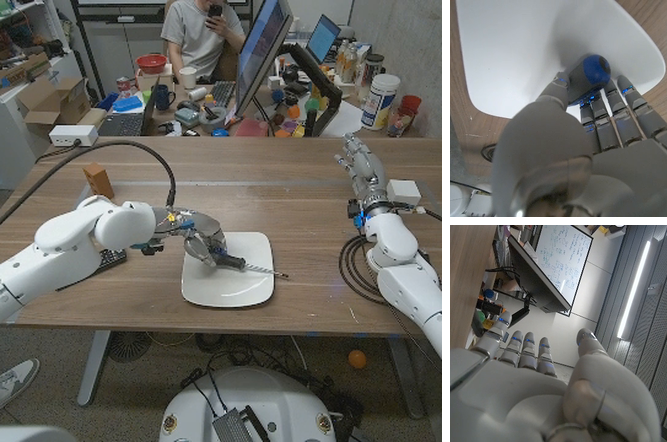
distance between the blue-ended handle at [593, 70] and the plate at [525, 49] - 79 mm
estimated 3D distance, the surface at [487, 20] to the surface at [459, 46] - 57 mm
the surface at [603, 64] → the surface at [492, 91] length - 161 mm
measured depth of the surface at [544, 65] - 169 mm
the plate at [525, 49] distance from viewpoint - 156 mm
